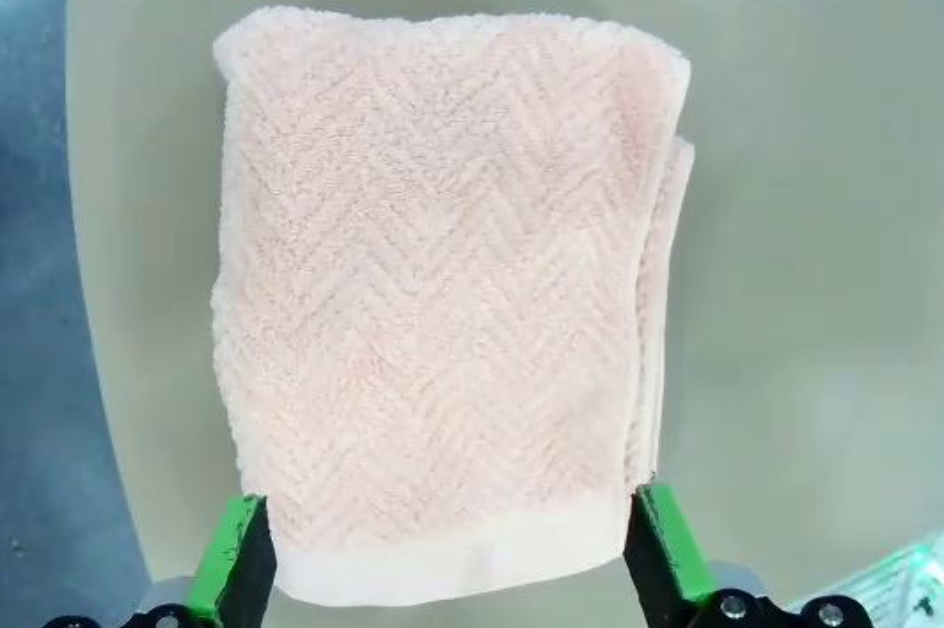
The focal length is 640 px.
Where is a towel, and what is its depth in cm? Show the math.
Location: (446, 290)
Edge pixels: (211, 306), (664, 309)
Apparent size = √((664 - 211)² + (309 - 306)²) = 453 px
True size ≈ 19.0 cm
Depth = focal length · true size / apparent size = 640 · 19.0 / 453 = 26.8 cm
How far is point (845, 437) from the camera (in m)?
0.431
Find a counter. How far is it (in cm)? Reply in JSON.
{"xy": [845, 245], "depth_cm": 38.3}
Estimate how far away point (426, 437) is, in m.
0.264
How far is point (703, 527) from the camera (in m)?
0.410
